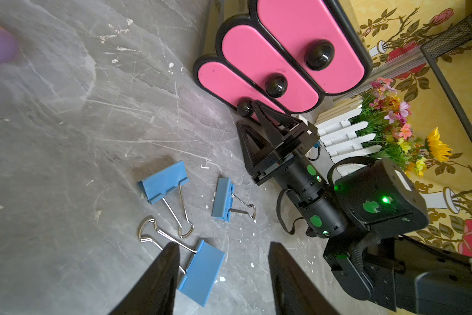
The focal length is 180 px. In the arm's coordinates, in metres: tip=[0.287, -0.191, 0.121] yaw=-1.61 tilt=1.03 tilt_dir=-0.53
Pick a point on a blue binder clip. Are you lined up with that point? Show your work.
Blue binder clip: pixel (168, 179)
Going straight down, the gripper lands at: (152, 241)
Offset right in the picture ≈ 0.005 m
Offset up in the picture ≈ 0.058 m
Picture right, in the arm's axes = (cos(yaw), sin(yaw)) = (cos(-1.61), sin(-1.61)) = (-0.039, -0.999)
Picture up, in the arm's axes = (-sin(yaw), cos(yaw)) = (0.999, -0.039)
Move = offset right × picture right + offset up × picture up = 0.005 × (-0.039, -0.999) + 0.058 × (0.999, -0.039) = (0.058, -0.007) m
New position = tip + move = (0.287, -0.191) + (0.058, -0.007) = (0.345, -0.198) m
Distance to move = √(0.058² + (-0.007)²) = 0.058 m
Lined up (within 0.02 m)? 0.058 ≥ 0.02, so no
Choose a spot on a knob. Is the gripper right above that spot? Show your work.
Knob: pixel (318, 57)
Going straight down, the gripper lands at: (152, 241)
Offset right in the picture ≈ 0.106 m
Offset up in the picture ≈ 0.172 m
Picture right, in the arm's axes = (cos(yaw), sin(yaw)) = (cos(-1.61), sin(-1.61)) = (-0.039, -0.999)
Picture up, in the arm's axes = (-sin(yaw), cos(yaw)) = (0.999, -0.039)
Move = offset right × picture right + offset up × picture up = 0.106 × (-0.039, -0.999) + 0.172 × (0.999, -0.039) = (0.168, -0.113) m
New position = tip + move = (0.287, -0.191) + (0.168, -0.113) = (0.455, -0.304) m
Distance to move = √(0.168² + (-0.113)²) = 0.202 m
Lined up (within 0.02 m)? 0.202 ≥ 0.02, so no
